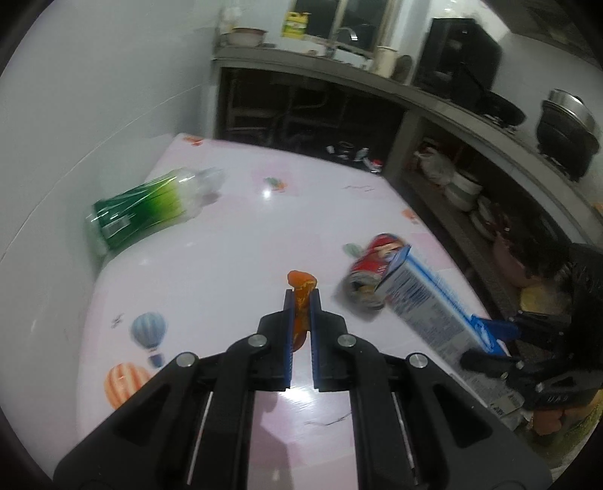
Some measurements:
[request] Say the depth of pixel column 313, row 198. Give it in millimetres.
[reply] 430
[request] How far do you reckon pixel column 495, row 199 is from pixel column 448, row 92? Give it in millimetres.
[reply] 640
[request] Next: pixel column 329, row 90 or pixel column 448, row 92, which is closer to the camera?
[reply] pixel column 448, row 92
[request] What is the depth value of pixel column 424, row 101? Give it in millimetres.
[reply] 785
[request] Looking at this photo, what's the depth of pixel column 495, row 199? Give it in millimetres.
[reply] 931
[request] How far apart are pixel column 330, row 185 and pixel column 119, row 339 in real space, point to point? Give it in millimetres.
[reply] 462
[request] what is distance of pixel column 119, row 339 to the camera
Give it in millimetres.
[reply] 163
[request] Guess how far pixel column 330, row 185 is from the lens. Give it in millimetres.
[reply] 488
